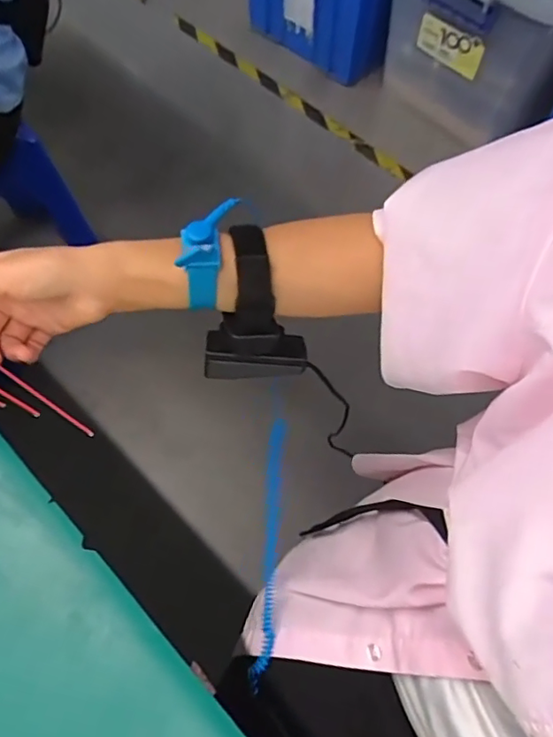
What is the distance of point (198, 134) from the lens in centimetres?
150.5

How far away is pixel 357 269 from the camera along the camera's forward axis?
14.04 inches

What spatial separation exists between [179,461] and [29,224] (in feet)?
2.088

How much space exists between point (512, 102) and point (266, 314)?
1.337 m

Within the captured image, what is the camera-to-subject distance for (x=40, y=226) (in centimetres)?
121.1

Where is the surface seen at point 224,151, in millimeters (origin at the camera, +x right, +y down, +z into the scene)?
(-147, -578, 1499)

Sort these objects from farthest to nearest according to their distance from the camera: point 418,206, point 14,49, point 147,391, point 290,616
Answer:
point 147,391 → point 14,49 → point 290,616 → point 418,206

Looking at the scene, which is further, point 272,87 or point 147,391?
point 272,87

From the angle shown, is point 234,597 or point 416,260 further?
point 234,597

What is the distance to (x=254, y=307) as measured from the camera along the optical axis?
1.176ft

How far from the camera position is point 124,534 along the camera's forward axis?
3.355 feet

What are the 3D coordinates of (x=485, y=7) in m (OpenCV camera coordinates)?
(0.438, -0.762, 1.222)

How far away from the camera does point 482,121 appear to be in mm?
1490

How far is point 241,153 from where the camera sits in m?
1.520

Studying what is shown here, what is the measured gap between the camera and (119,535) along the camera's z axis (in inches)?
40.08

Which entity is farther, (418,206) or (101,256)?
(101,256)

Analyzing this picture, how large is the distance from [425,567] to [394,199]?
9.50 inches

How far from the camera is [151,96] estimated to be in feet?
4.845

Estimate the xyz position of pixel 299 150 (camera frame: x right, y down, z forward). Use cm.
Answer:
(5.5, -58.1, 150.8)

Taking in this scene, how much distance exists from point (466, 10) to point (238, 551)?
4.120 ft

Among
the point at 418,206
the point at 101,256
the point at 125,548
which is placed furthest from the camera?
the point at 125,548

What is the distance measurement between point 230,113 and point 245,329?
134.6cm

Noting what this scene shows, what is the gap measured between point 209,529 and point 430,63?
1263 mm
